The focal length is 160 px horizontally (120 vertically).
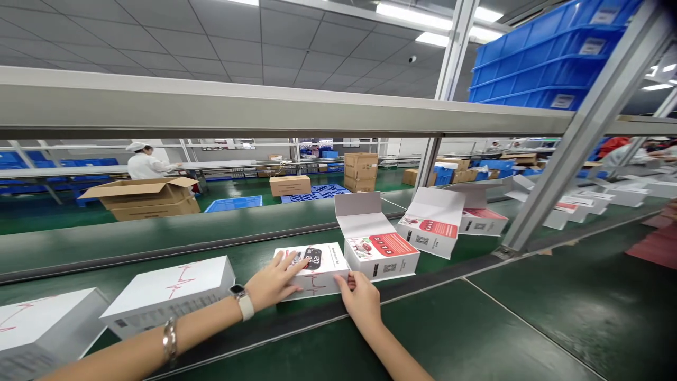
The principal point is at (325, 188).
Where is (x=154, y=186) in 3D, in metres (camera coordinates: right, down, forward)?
(-1.830, -0.030, 1.761)

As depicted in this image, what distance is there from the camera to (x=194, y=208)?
7.066 feet

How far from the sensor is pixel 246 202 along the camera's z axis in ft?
4.855

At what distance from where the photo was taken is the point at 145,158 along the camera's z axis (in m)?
2.007

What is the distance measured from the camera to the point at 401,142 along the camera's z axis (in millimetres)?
5558

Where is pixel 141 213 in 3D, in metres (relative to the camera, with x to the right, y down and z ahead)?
(-2.125, 0.371, 1.894)

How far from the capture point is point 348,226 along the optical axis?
0.502 meters

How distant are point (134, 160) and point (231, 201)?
5.609ft

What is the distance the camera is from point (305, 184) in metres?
2.584

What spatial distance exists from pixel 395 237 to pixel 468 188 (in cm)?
46.7

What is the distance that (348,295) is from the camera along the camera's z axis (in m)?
0.310

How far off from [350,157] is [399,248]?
269.5 centimetres

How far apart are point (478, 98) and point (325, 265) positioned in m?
0.693

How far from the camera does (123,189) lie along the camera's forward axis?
5.749ft

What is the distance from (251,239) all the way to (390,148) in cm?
571.5

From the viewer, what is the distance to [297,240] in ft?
2.013

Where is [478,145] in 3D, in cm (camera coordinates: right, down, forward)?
(538.2, -200.4, 569.4)

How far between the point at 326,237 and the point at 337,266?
11.24 inches
